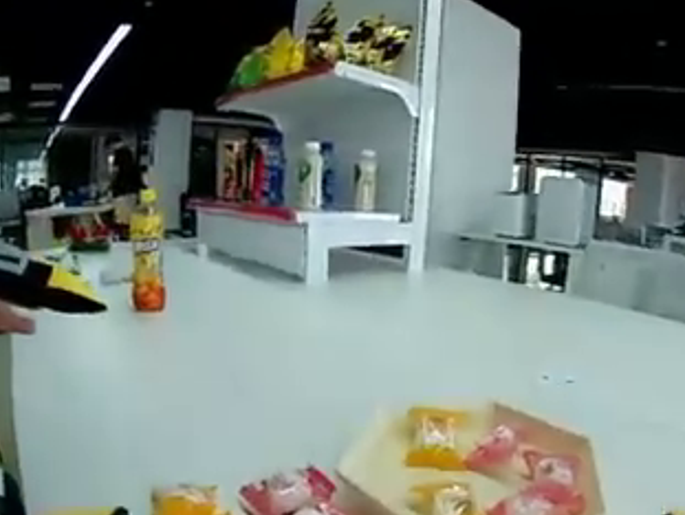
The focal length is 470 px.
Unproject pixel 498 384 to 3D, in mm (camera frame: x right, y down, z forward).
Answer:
(194, 157, 541)

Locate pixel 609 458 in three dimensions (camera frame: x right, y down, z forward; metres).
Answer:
(0.249, 0.188, 0.354)

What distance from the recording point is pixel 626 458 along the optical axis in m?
0.352

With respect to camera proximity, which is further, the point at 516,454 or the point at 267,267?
the point at 267,267

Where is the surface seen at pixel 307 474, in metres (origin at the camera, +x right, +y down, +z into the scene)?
(-0.029, 0.159, 0.316)

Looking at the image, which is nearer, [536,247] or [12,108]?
[536,247]

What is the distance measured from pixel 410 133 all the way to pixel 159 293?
0.793 meters

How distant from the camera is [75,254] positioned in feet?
4.576

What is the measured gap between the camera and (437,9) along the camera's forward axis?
1.203m

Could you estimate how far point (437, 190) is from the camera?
9.699ft

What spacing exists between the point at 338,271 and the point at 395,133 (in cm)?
42.1

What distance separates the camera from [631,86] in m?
4.291

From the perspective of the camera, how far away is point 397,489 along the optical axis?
32.1 centimetres

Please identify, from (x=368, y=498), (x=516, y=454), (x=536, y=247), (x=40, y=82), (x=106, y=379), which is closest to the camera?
(x=368, y=498)

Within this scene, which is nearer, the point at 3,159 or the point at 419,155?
the point at 419,155

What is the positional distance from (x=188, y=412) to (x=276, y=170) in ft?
3.276

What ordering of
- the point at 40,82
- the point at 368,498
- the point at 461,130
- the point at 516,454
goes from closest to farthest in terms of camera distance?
1. the point at 368,498
2. the point at 516,454
3. the point at 461,130
4. the point at 40,82

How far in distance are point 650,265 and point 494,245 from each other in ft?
7.876

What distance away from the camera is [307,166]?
1.162 meters

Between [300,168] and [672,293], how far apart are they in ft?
3.252

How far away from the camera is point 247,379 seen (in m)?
0.534

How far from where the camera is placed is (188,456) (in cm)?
36.0

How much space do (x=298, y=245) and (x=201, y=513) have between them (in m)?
0.863
